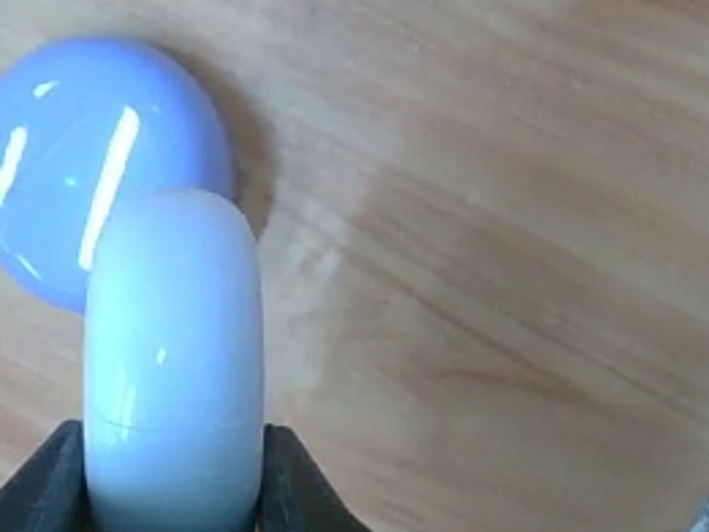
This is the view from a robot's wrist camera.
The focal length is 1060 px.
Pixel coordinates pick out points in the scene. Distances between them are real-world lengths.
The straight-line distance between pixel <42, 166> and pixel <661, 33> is 10 centimeters.
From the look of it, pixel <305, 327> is 19 centimeters from the camera.
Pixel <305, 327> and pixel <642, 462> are 6 centimeters apart.
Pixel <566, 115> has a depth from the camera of 18 centimeters.
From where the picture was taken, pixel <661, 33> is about 17 centimeters away.
